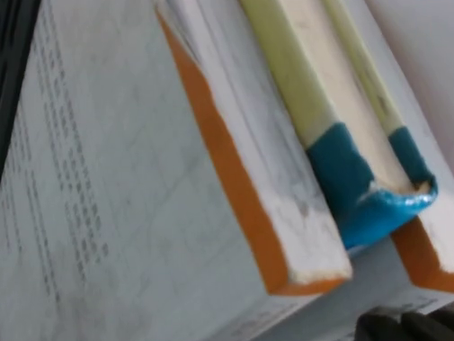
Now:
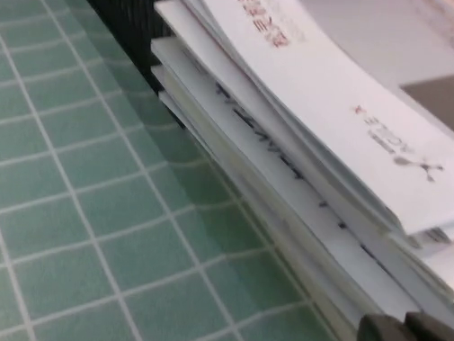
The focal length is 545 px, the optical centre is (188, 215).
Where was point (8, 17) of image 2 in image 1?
out of view
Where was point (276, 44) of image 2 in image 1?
out of view
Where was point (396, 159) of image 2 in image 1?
out of view
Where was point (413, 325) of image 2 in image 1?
on the gripper
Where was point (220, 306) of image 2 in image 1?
out of view
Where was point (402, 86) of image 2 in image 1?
out of view
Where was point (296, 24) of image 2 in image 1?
out of view
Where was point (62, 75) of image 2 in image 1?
out of view
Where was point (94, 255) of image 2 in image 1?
out of view
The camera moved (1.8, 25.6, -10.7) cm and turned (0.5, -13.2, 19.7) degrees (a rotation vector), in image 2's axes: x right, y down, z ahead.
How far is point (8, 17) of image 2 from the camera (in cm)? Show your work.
In image 1: out of view, so can't triangulate
Estimated depth ≈ 46.2 cm
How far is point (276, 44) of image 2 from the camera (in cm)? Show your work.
In image 1: out of view, so can't triangulate
Estimated depth ≈ 27.5 cm
